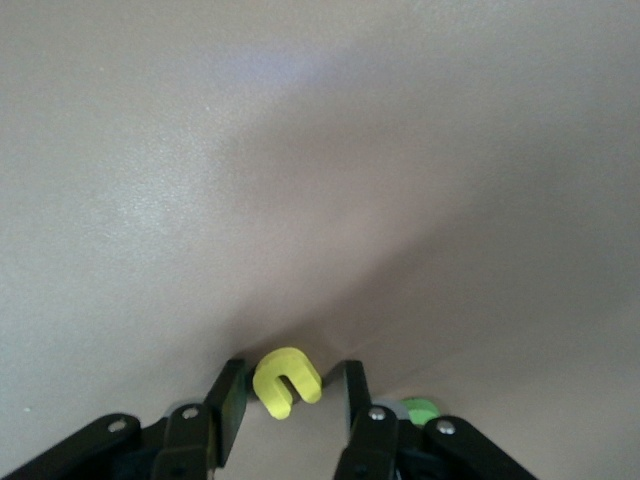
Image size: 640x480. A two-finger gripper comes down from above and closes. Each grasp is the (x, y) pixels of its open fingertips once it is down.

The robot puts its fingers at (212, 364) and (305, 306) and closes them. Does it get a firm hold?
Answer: No

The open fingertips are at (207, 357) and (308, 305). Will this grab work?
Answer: No

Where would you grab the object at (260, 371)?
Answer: [[242, 403], [335, 349]]

